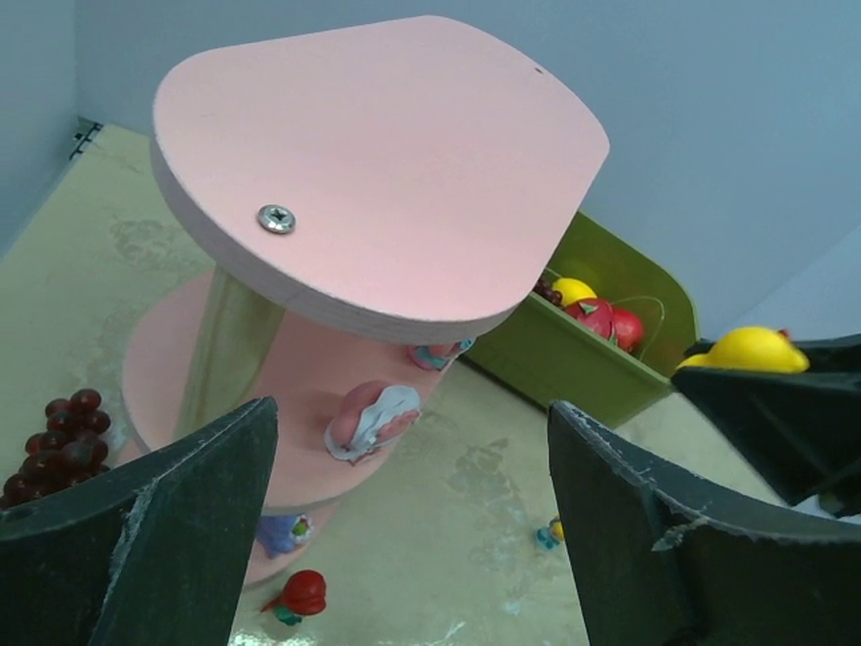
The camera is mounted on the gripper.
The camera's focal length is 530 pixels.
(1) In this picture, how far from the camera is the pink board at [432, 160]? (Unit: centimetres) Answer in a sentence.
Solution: It's about 26.1 cm away.
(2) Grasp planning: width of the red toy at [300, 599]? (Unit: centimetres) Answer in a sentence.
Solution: It measures about 3.1 cm.
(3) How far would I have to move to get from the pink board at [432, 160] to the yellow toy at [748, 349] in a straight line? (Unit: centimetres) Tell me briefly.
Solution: Roughly 18.8 cm in a straight line.
